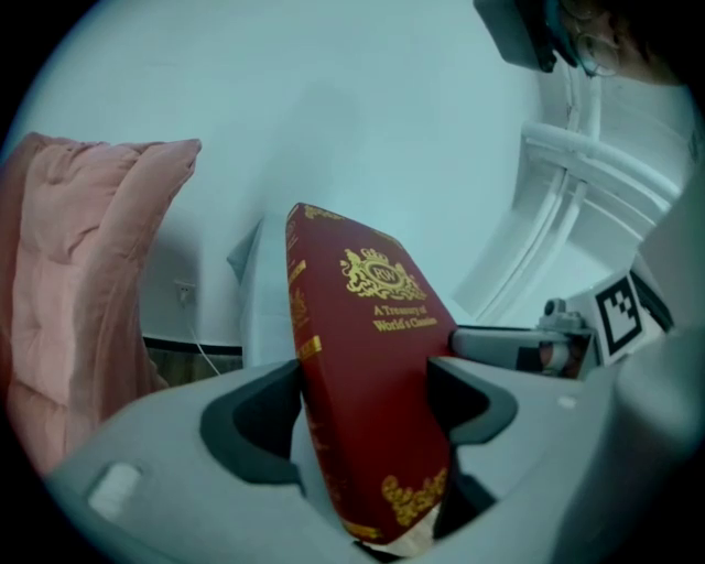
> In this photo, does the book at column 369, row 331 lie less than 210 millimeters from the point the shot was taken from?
yep
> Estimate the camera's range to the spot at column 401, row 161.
Around 526 millimeters.
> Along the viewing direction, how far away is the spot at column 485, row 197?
Close to 845 millimeters.
